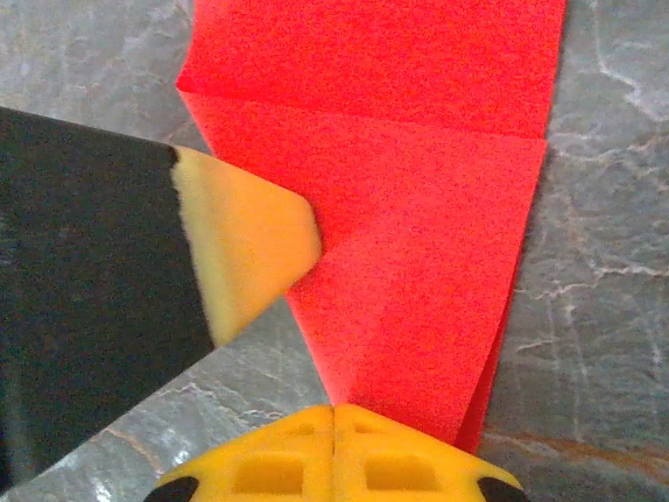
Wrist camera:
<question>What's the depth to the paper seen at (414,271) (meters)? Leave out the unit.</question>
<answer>0.093</answer>
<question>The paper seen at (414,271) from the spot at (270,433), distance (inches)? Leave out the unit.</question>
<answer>1.6</answer>
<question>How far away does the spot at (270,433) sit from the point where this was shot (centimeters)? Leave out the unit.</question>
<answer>7.6</answer>
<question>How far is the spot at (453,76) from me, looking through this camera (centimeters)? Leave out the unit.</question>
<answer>8.6</answer>
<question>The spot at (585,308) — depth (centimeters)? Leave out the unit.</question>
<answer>7.7</answer>
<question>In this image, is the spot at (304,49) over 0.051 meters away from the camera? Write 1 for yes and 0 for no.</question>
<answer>1</answer>
